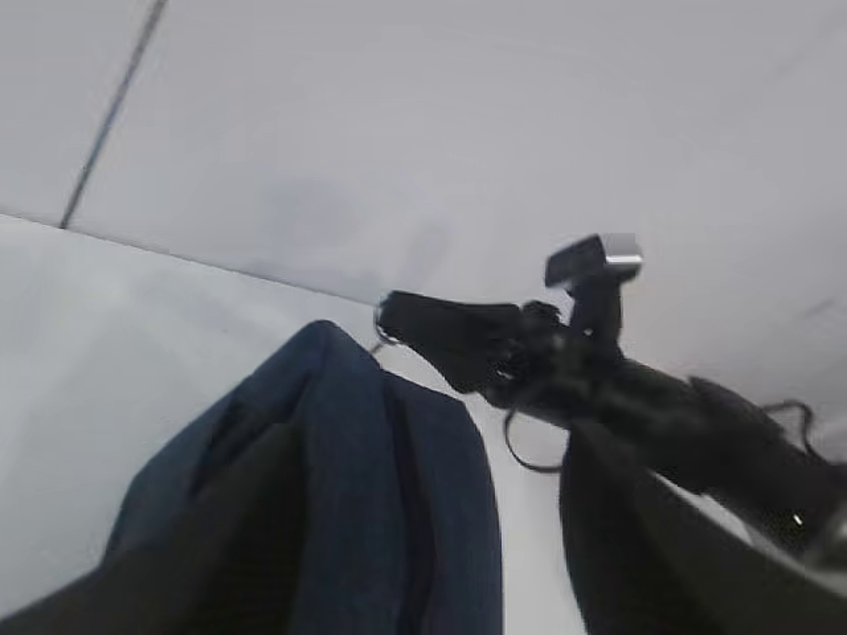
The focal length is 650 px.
Prompt: Operator check: the cloth seen at <254, 552> left or right of TCP?
Response: left

Prompt: What's the depth to the cloth seen at <254, 552> (mm)? Leave out the unit.
Response: 89

